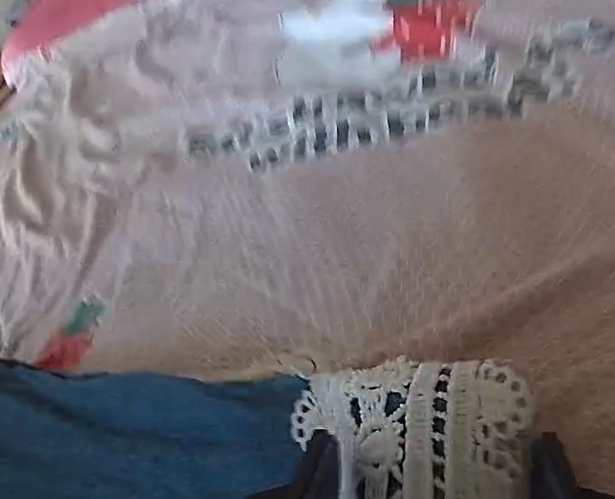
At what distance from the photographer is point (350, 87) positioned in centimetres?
30.7

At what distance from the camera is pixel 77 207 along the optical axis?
1.251ft

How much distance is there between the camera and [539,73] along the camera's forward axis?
0.752 feet

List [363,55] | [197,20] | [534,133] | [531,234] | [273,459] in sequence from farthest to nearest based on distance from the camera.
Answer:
[197,20]
[363,55]
[534,133]
[531,234]
[273,459]

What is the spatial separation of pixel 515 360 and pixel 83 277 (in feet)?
0.847

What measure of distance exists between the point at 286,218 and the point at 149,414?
0.109 m

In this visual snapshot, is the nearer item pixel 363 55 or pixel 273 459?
pixel 273 459

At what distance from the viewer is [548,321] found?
0.149m

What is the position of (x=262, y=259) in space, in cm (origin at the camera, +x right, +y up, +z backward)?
(-1.9, -0.4, -24.2)

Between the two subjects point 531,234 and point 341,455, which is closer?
point 341,455

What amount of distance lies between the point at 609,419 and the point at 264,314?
134mm

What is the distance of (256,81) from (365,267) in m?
0.211

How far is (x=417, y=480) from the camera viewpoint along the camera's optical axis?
0.107m

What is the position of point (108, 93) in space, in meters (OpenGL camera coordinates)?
(-0.202, 0.155, -0.522)

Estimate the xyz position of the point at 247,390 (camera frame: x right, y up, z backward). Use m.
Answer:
(-0.019, -0.041, -0.164)

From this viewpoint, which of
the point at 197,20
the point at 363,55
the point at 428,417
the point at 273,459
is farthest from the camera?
the point at 197,20

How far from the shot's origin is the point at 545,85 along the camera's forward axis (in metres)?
0.221

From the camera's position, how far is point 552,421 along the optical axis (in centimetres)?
12.8

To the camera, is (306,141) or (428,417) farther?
(306,141)

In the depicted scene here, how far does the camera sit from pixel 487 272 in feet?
0.567

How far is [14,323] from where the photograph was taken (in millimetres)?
336

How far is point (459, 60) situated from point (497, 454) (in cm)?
22.2

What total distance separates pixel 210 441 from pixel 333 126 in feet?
0.589
